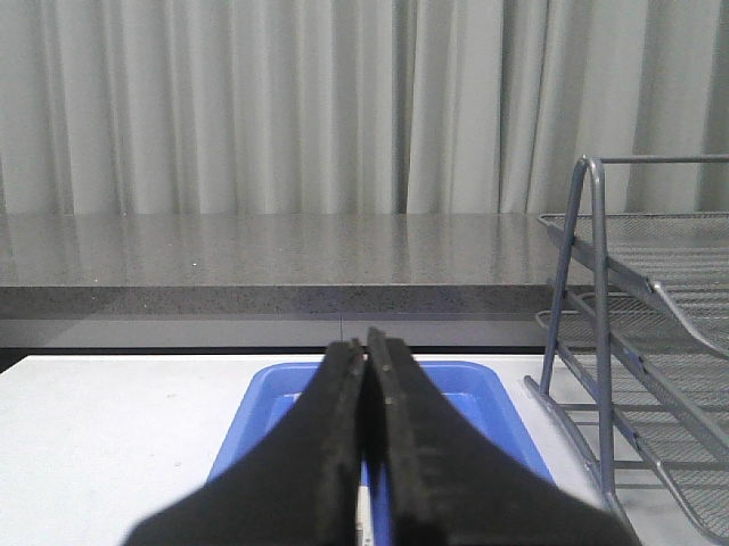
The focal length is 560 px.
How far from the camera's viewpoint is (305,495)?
64 mm

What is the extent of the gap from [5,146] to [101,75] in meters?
0.273

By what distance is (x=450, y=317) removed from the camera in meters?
0.740

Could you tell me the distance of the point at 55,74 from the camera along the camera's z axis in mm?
1277

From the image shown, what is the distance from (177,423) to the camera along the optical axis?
578 millimetres

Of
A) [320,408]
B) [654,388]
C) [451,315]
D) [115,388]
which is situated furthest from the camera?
[451,315]

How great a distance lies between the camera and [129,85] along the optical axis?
1296mm

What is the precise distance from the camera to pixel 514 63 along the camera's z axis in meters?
1.246

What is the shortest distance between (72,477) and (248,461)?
51.4cm

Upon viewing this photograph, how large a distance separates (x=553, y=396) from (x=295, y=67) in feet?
3.100

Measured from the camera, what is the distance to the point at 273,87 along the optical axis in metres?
1.271

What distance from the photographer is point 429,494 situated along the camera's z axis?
0.208 ft

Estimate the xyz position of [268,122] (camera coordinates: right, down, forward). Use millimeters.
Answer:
(-223, -288, 1285)

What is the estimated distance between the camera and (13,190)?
131.1 centimetres

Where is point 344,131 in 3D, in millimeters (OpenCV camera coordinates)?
(-48, -270, 1294)

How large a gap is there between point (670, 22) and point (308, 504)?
144.6cm

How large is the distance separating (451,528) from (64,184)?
1476 mm

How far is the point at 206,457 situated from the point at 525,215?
0.947 meters

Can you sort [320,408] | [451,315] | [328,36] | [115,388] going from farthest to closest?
1. [328,36]
2. [451,315]
3. [115,388]
4. [320,408]

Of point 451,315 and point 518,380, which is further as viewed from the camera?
point 451,315

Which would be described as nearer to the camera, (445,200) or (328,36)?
(328,36)

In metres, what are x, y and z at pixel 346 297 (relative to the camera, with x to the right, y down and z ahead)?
(-0.024, 0.065, 0.733)

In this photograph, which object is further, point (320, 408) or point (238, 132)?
point (238, 132)
